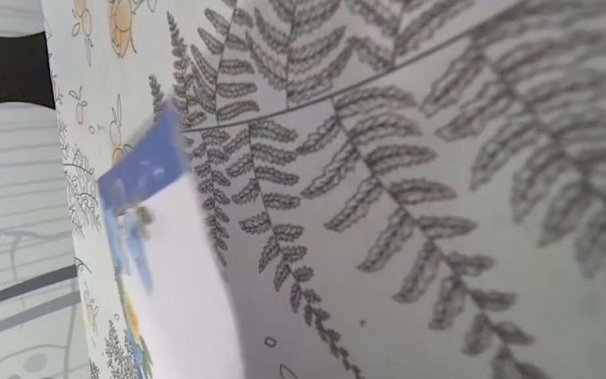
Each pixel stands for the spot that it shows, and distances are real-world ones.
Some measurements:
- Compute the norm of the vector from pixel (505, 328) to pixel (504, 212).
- Straight line: 15 mm.
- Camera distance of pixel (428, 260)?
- It's 73 mm away.
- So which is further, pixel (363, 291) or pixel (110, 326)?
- Pixel (110, 326) lies farther out.
